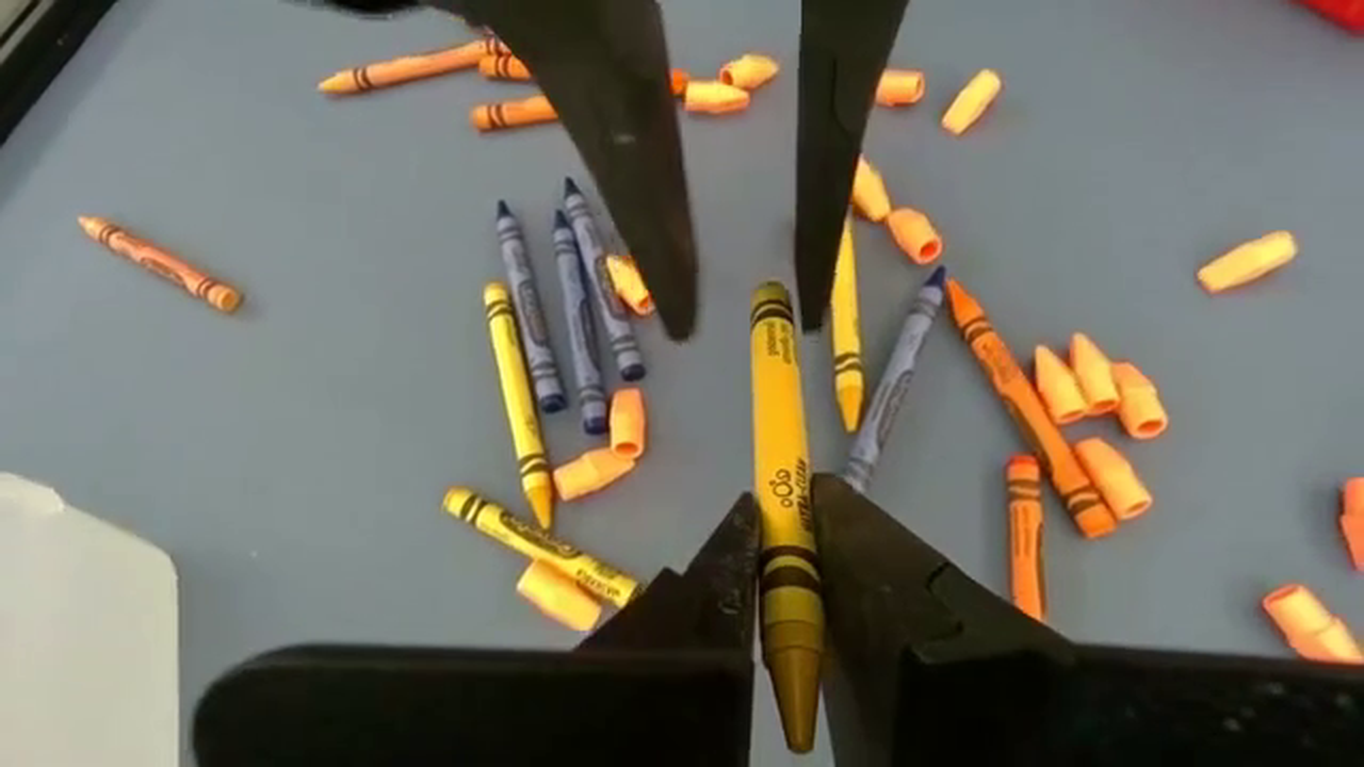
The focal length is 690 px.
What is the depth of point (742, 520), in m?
0.09
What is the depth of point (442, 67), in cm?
30.6
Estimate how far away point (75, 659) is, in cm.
17.6
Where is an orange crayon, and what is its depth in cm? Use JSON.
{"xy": [1081, 499], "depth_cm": 19.6}
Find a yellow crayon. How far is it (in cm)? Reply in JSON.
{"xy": [538, 482], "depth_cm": 21.6}
